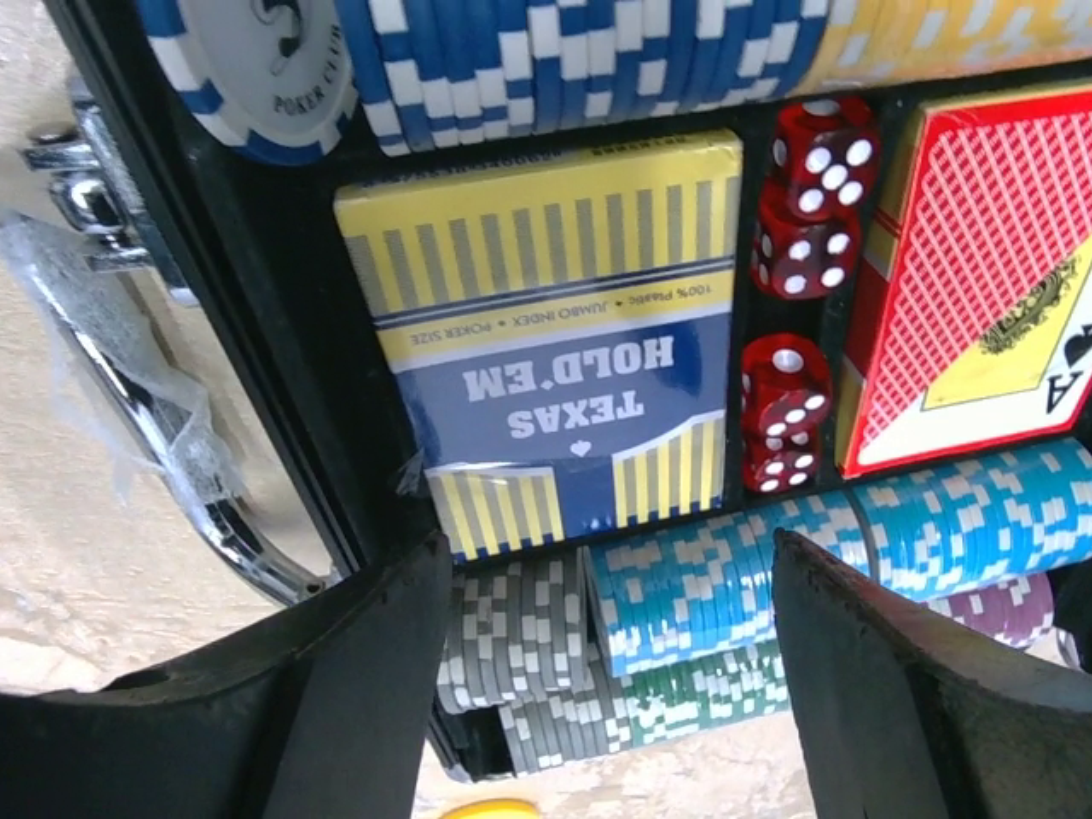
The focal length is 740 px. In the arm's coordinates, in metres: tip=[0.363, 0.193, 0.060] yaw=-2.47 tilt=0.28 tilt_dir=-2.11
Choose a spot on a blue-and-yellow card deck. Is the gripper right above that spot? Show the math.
Blue-and-yellow card deck: at (545, 263)
Going straight down, the gripper lands at: (588, 480)
Error right in the picture: about -0.006 m
Error up in the picture: about 0.055 m
Picture right, in the arm's axes = (cos(yaw), sin(yaw)) = (cos(-2.47), sin(-2.47)) = (-0.783, -0.622)
Picture up, in the arm's axes = (-sin(yaw), cos(yaw)) = (0.622, -0.783)
Move = error right * picture right + error up * picture up = -0.006 * (-0.783, -0.622) + 0.055 * (0.622, -0.783) = (0.039, -0.039) m
Target = tip + move = (0.363, 0.193) + (0.039, -0.039) = (0.402, 0.154) m
Distance to move = sqrt(0.039^2 + (-0.039)^2) = 0.055 m
Lined up (within 0.02 m)? 0.055 >= 0.02, so no
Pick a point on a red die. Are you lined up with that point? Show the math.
Red die: at (785, 365)
Going straight down, the gripper lands at: (588, 480)
Error right in the picture: about 0.046 m
Error up in the picture: about 0.018 m
Picture right, in the arm's axes = (cos(yaw), sin(yaw)) = (cos(-2.47), sin(-2.47)) = (-0.783, -0.622)
Picture up, in the arm's axes = (-sin(yaw), cos(yaw)) = (0.622, -0.783)
Move = error right * picture right + error up * picture up = 0.046 * (-0.783, -0.622) + 0.018 * (0.622, -0.783) = (-0.025, -0.043) m
Target = tip + move = (0.363, 0.193) + (-0.025, -0.043) = (0.338, 0.150) m
Distance to move = sqrt((-0.025)^2 + (-0.043)^2) = 0.050 m
Lined up (within 0.02 m)? 0.050 >= 0.02, so no
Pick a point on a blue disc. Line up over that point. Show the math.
Blue disc: at (550, 63)
Going straight down, the gripper lands at: (588, 480)
Error right in the picture: about -0.007 m
Error up in the picture: about 0.091 m
Picture right, in the arm's axes = (cos(yaw), sin(yaw)) = (cos(-2.47), sin(-2.47)) = (-0.783, -0.622)
Picture up, in the arm's axes = (-sin(yaw), cos(yaw)) = (0.622, -0.783)
Move = error right * picture right + error up * picture up = -0.007 * (-0.783, -0.622) + 0.091 * (0.622, -0.783) = (0.062, -0.067) m
Target = tip + move = (0.363, 0.193) + (0.062, -0.067) = (0.425, 0.126) m
Distance to move = sqrt(0.062^2 + (-0.067)^2) = 0.091 m
Already lined up (within 0.02 m)? 0.091 >= 0.02, so no
